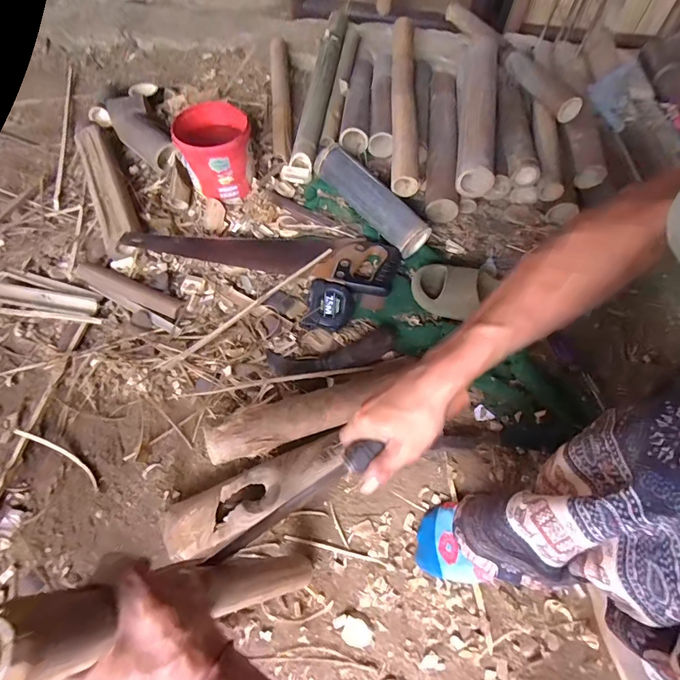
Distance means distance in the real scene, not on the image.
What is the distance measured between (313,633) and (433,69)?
1.255 m

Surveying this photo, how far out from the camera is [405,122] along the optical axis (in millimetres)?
835

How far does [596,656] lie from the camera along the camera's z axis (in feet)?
1.636

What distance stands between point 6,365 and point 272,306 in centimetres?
46.4

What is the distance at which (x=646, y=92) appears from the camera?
1055 millimetres

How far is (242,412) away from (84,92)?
0.978 meters

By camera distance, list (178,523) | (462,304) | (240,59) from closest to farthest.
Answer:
(178,523), (462,304), (240,59)

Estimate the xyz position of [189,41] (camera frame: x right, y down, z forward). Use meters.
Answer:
(-0.407, -0.807, 1.065)

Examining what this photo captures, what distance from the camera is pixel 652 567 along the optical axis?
0.200m

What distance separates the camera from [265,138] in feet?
2.965

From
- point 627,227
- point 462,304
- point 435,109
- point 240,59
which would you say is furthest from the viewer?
point 240,59

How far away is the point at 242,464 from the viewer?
595 millimetres

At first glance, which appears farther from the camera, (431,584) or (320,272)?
(320,272)

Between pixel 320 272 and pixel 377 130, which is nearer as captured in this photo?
pixel 320 272

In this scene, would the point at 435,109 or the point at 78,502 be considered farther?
the point at 435,109

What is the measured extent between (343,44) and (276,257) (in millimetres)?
664

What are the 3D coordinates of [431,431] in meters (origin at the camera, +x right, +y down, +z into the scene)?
(0.080, 0.080, 0.342)

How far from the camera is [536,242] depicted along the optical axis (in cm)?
82.3

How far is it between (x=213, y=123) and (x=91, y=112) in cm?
35.1

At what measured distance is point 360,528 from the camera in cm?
56.0

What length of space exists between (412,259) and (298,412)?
1.277ft

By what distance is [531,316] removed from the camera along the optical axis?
32.7cm

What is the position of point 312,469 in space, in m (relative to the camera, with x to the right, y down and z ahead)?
(-0.039, 0.183, 0.558)
